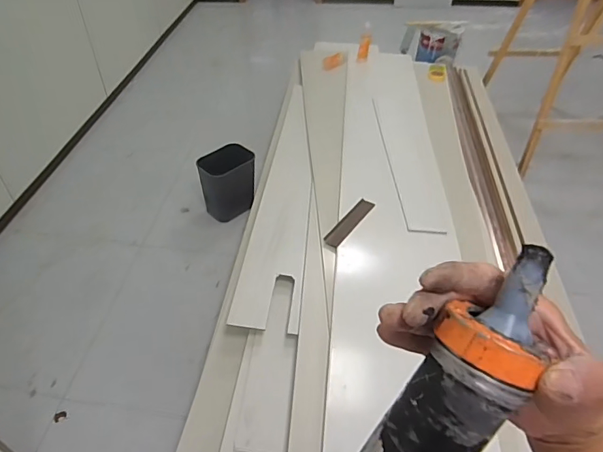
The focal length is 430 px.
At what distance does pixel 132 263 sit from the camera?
6.757 ft

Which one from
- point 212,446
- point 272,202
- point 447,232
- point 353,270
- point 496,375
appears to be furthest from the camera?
point 272,202

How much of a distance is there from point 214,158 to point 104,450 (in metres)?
1.393

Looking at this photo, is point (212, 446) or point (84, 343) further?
point (84, 343)

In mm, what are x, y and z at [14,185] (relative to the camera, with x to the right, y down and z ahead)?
(-1596, -224, 2259)

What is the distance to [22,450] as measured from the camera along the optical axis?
1.344 meters

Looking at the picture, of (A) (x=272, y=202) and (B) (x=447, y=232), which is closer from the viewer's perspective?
(B) (x=447, y=232)

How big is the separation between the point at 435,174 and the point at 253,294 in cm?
104.4

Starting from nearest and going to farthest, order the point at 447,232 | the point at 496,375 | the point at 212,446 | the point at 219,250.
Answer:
the point at 496,375
the point at 212,446
the point at 447,232
the point at 219,250

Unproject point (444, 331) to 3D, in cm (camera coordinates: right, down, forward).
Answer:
(7.9, 6.0, 25.3)

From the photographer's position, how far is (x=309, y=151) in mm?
2204

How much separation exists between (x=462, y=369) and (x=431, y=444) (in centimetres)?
4.8

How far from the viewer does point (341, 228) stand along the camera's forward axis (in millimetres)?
1678

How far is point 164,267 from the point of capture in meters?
2.055

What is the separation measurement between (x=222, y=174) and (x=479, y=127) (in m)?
1.456

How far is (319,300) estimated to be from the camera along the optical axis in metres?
1.424

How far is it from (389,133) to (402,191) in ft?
1.814

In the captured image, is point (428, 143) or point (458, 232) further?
point (428, 143)

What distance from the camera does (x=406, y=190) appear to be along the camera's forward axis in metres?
1.892

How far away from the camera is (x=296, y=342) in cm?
132.6

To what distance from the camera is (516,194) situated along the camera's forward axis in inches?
84.47

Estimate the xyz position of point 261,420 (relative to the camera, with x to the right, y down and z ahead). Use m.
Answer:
(-0.115, 0.547, 1.196)

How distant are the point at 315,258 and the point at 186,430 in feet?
2.319
